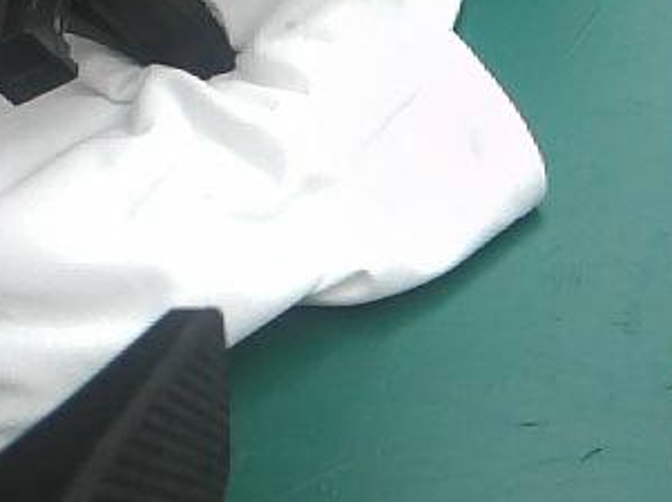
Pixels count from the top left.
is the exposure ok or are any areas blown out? Bright areas look overexposed
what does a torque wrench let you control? How tightly a fastener is turned
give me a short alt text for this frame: Wrist camera view of rumpled white cloth on a green surface beside black gripper fingers.
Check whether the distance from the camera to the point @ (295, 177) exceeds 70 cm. No
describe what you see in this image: A crumpled piece of white fabric lies on a scuffed green surface, with black gripper parts showing at the left side.
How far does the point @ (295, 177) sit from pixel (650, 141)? About 12.0 cm, straight-line.
